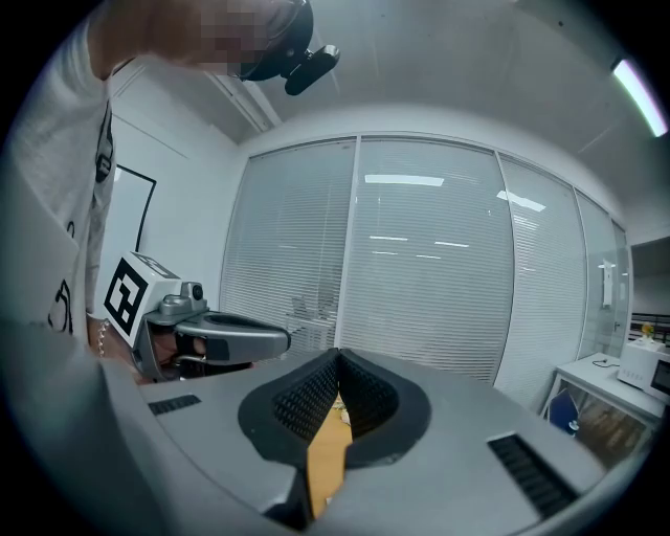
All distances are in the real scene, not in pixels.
| distance from point x=221, y=338 to point x=297, y=302 | 0.965 metres |
| depth at point x=437, y=372 | 0.064 metres |
| measured depth of point x=355, y=185 | 1.066 metres |
| point x=444, y=366 z distance from camera | 0.754 metres |
